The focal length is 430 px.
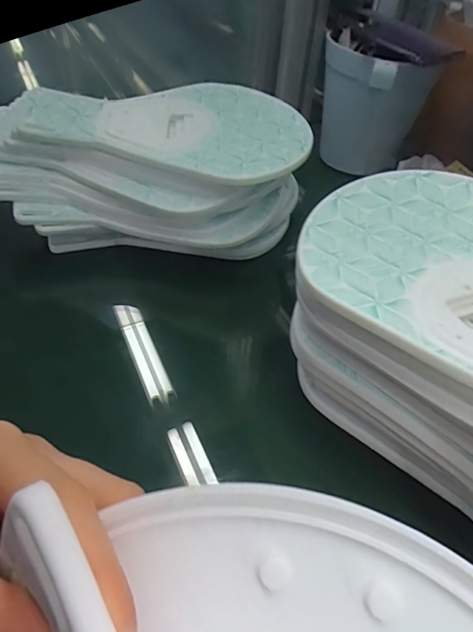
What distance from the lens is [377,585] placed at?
0.334 feet

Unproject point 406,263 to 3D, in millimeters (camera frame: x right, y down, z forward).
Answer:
(103, -32, 260)

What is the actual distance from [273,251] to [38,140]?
0.250 m

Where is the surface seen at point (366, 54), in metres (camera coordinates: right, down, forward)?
(0.144, -0.289, 0.472)

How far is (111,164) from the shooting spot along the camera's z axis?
15.56 inches

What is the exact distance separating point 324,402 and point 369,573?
23.0 centimetres

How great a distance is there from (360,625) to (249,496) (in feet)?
0.126

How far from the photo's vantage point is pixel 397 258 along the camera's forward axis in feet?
0.863

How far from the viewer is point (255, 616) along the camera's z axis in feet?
0.341

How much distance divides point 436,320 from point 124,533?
18.5cm

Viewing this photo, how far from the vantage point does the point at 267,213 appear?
1.377 feet

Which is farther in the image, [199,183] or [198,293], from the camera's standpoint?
[198,293]

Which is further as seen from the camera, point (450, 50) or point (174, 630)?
point (450, 50)

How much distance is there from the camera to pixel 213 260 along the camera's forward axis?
17.76 inches

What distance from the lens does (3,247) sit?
49.8cm

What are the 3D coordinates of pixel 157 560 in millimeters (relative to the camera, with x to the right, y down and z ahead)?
(-21, 64, 112)

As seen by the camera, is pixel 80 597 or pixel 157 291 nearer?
pixel 80 597

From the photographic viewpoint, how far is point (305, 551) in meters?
0.105

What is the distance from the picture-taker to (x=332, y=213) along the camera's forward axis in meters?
0.288

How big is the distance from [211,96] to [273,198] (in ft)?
0.446

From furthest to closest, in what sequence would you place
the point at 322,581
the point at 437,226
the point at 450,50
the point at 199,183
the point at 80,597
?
the point at 450,50
the point at 199,183
the point at 437,226
the point at 322,581
the point at 80,597

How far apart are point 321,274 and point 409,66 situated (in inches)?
13.75

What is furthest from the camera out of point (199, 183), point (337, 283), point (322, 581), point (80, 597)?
point (199, 183)
